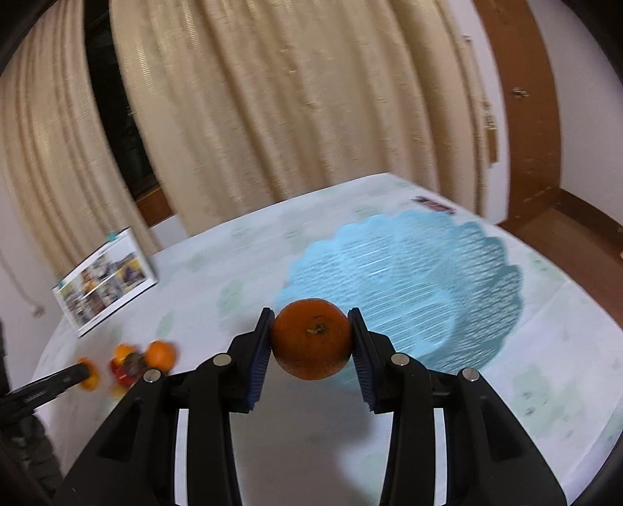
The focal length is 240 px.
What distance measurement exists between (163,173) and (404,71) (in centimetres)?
82.5

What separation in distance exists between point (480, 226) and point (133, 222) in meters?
0.906

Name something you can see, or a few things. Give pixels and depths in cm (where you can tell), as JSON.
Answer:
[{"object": "dark orange", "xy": [311, 338], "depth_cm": 9.3}, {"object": "blue lace basket", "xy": [447, 272]}]

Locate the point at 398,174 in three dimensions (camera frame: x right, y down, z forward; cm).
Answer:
(31.3, -28.2, 76.2)

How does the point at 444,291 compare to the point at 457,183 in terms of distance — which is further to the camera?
the point at 457,183

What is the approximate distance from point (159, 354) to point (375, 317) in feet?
0.804

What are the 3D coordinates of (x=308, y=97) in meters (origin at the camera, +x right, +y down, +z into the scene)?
(-0.002, -0.435, 0.560)

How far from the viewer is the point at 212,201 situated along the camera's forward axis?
72.9 centimetres

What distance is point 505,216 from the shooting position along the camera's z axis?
112.5 centimetres

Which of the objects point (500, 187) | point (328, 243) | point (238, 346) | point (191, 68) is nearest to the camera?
point (238, 346)

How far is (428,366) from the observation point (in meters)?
0.155

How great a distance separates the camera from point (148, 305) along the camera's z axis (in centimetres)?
38.2

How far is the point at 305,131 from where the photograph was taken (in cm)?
65.8

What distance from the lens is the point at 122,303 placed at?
0.412m

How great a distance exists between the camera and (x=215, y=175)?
2.125 feet

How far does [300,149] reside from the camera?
0.721 metres

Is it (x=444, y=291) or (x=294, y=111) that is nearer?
(x=444, y=291)

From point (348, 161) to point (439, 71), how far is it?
1.640 ft
